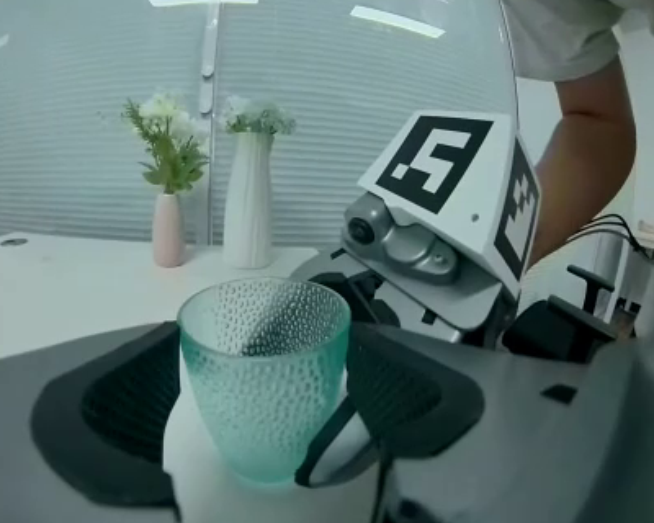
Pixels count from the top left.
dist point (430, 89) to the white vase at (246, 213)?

That's roughly 68.0 centimetres.

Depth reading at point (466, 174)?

That's 11.0 centimetres.

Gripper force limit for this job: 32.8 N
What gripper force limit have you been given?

32.8 N

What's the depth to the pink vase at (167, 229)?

Roughly 35.0 centimetres.

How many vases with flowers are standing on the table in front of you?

There are two vases with flowers.

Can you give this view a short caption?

Textured teal cup between gripper fingers

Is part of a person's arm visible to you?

Yes, on the right side.

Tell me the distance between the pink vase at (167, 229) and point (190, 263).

Roughly 7.7 centimetres in a straight line.

